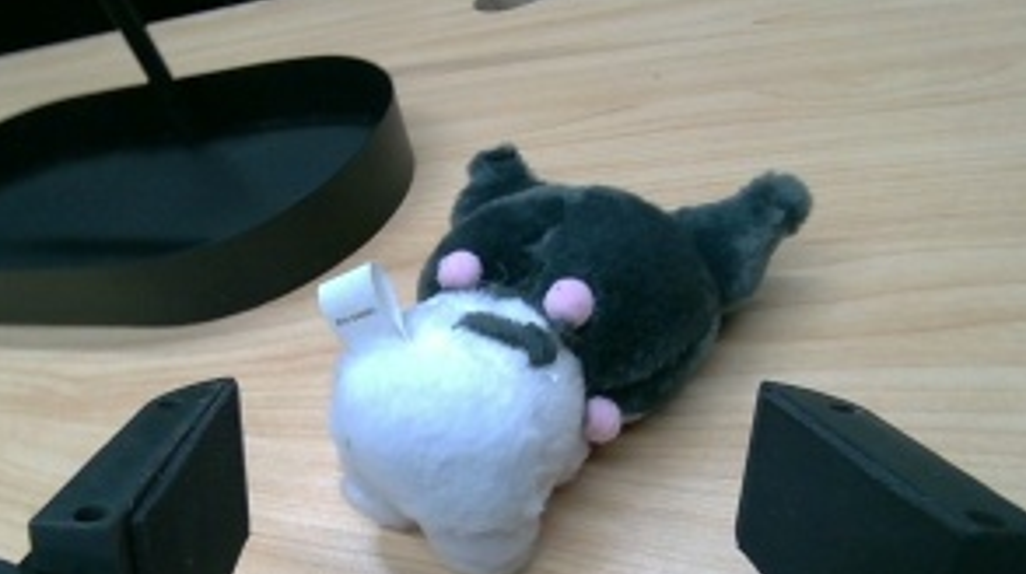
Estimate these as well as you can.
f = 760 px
> Tell me how wide the white tag is. (in inches) Just the number.
0.5
> What's the range from the camera to the plush toy in inches? Just the number.
6.1
